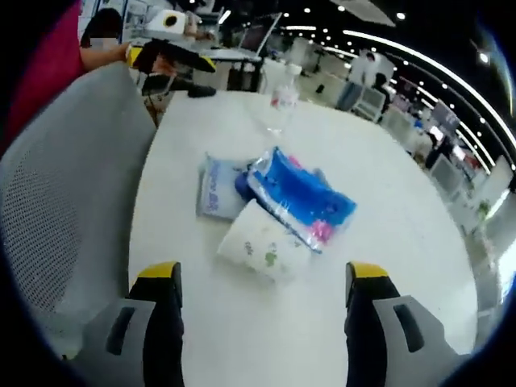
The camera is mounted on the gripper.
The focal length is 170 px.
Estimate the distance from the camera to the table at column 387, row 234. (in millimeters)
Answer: 268 mm
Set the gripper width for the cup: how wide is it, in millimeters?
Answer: 52 mm
